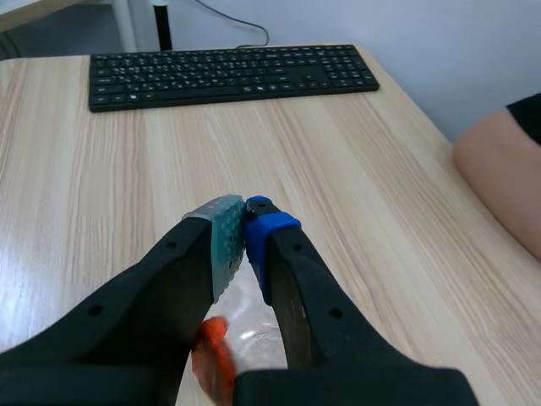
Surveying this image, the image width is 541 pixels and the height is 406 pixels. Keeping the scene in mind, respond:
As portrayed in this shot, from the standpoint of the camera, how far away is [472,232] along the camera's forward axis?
1.167 ft

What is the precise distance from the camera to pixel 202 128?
416mm

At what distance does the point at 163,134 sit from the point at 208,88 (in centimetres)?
9.9

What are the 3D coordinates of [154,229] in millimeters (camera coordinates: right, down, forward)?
(-118, 27, 319)

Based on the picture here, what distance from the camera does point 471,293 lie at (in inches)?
12.18

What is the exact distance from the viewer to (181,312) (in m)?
0.088

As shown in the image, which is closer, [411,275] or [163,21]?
[411,275]

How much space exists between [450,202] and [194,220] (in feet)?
1.178

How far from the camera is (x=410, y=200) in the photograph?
37.5 centimetres

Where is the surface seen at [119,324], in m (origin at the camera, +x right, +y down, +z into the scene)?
(-0.030, 0.023, 0.062)

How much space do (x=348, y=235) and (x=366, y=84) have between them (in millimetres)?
275

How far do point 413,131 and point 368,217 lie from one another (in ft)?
0.587

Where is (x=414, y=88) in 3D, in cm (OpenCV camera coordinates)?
(25.1, -20.4, 59.4)

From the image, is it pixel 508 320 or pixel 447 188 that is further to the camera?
pixel 447 188

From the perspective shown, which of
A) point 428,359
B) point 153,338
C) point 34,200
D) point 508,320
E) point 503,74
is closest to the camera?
point 153,338

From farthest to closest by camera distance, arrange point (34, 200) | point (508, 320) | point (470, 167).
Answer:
1. point (470, 167)
2. point (34, 200)
3. point (508, 320)

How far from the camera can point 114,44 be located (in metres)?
0.809

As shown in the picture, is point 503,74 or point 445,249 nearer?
point 445,249

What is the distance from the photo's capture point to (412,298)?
0.987ft

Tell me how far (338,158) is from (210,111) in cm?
18.0

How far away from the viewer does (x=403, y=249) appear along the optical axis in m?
0.334

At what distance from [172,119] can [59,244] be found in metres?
0.199

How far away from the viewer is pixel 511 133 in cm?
35.2
